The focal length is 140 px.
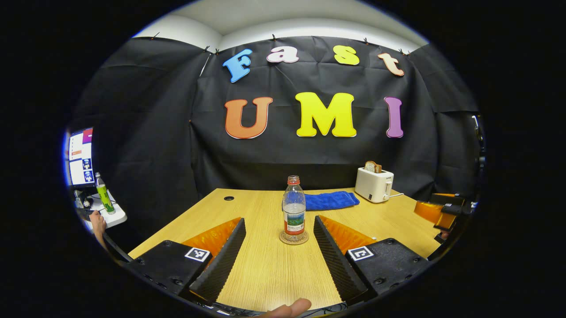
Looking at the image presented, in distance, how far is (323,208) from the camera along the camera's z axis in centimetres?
51.5

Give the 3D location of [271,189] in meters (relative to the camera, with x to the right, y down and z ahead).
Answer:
(-0.063, 0.188, 0.781)

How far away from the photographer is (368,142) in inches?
26.98

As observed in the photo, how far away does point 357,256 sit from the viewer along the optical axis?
59 mm

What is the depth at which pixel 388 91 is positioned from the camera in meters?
0.58

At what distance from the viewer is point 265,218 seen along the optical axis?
0.46 meters

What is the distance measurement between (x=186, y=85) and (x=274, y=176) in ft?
2.98

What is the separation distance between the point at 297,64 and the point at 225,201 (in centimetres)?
98.0

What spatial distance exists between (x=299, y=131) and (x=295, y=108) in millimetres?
152

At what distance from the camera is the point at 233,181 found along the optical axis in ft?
2.60

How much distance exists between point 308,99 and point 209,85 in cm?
68.4

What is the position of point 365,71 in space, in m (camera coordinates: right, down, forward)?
(0.566, -0.689, 0.636)

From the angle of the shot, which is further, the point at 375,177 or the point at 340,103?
the point at 340,103

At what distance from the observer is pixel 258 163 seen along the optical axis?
29.34 inches

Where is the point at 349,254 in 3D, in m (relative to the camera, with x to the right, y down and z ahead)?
(0.044, 0.070, 0.065)

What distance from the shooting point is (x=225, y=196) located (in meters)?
0.65

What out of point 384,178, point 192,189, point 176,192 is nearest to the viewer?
point 384,178

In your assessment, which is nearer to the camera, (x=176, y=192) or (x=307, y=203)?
(x=307, y=203)

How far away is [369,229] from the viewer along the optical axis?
0.34m

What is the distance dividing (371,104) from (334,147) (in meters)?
0.41

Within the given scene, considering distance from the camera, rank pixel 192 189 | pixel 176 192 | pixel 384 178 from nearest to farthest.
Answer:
pixel 384 178
pixel 176 192
pixel 192 189

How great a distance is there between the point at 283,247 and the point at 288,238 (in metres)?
0.04
